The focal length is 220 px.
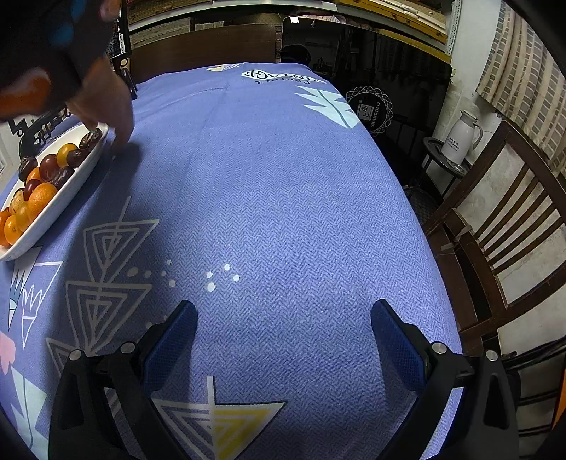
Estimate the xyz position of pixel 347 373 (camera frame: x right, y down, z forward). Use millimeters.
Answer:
(32, 67, 92)

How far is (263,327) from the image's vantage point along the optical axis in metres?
0.106

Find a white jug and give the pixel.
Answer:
[460,136]

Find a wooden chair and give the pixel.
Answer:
(502, 226)

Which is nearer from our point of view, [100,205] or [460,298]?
[100,205]

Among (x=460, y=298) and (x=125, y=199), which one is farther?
(x=460, y=298)

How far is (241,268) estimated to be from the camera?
12.5 centimetres

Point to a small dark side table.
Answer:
(435, 156)

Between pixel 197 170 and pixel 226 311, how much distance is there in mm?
125

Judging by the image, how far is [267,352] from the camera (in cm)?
9.9

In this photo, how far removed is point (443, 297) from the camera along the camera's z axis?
0.377 ft

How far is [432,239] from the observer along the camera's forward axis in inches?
19.66

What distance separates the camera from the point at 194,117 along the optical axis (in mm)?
234

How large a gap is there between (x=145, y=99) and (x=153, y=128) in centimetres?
20.3

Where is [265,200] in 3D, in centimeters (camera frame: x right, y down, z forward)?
(-1.4, -2.9, 15.4)

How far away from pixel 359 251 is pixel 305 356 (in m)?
0.071

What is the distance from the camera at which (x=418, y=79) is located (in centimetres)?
90.0

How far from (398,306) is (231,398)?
104 millimetres

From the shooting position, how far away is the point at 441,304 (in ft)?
0.365

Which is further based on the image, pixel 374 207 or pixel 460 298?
pixel 460 298
